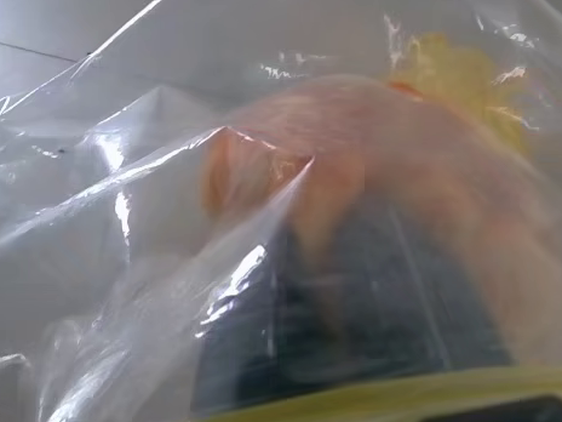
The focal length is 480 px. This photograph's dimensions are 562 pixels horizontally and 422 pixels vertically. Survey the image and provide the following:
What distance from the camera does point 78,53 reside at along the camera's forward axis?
323 millimetres

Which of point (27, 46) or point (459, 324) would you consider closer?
point (459, 324)

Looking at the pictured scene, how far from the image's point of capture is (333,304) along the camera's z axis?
12.9 centimetres

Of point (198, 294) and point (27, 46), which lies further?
point (27, 46)

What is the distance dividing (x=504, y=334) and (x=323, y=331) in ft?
0.227

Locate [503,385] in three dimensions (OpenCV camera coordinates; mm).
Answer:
(45, 35, 98)

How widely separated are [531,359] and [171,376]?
0.346 ft

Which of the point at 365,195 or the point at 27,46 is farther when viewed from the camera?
the point at 27,46

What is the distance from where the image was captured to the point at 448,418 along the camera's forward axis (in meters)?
0.063

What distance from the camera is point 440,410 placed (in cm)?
8.2

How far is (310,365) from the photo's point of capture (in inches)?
3.95

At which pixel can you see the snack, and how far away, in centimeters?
(383,184), 16.2 centimeters

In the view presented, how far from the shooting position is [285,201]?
0.146 m

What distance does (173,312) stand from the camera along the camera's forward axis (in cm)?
14.2

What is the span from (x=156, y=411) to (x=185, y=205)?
0.294 feet

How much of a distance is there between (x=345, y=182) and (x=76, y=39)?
27.6 centimetres

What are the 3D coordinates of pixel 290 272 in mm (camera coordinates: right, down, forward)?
(2, 16, 129)

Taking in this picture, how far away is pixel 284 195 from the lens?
0.149 m
